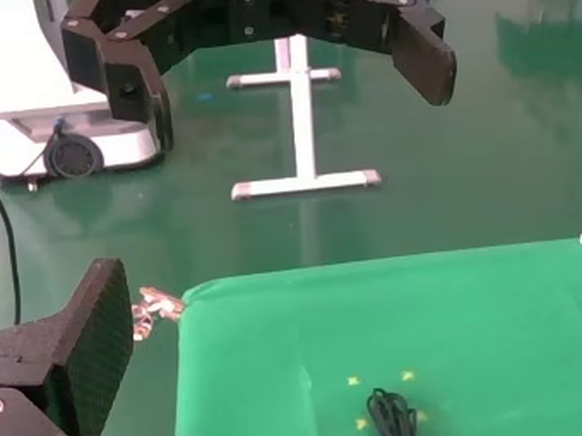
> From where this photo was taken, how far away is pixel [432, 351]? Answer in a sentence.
The distance between the camera and pixel [432, 351] comes out to 84.5 centimetres.
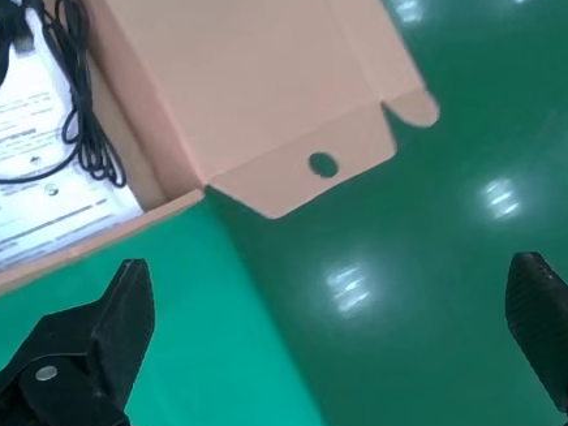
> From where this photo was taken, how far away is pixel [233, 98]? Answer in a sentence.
The distance between the camera and pixel [233, 98] comes out to 41.0 centimetres.
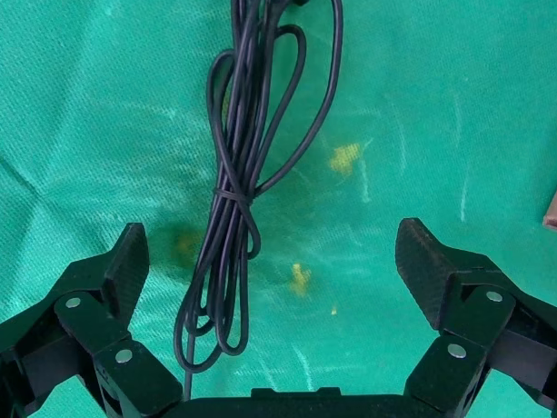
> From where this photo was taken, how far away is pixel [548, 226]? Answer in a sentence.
The distance between the camera and pixel [548, 226] comes out to 22.0 centimetres.
